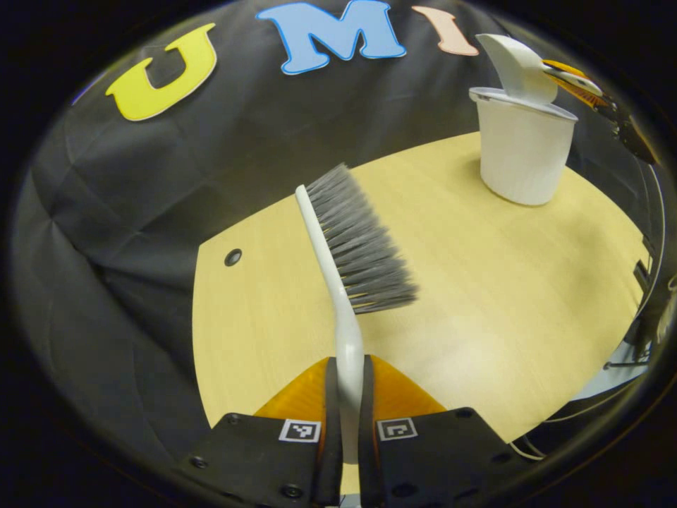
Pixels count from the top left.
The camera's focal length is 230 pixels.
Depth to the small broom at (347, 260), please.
149 millimeters
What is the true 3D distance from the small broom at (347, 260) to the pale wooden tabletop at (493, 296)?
188 millimeters
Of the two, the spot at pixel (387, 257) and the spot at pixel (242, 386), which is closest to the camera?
The spot at pixel (387, 257)
